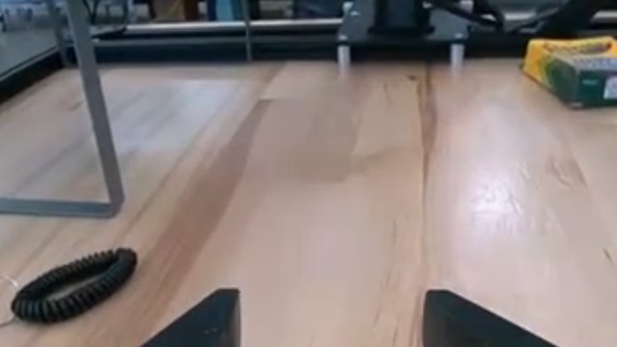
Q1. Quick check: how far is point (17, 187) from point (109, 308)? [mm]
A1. 169 millimeters

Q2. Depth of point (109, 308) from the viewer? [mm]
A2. 271 millimeters

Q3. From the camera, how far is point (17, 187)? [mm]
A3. 394 millimeters

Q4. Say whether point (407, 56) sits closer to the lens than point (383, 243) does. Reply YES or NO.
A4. NO

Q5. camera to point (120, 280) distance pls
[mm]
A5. 282 millimeters

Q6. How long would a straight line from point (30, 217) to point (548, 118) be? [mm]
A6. 359 millimeters

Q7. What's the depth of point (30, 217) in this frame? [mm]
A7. 355 millimeters

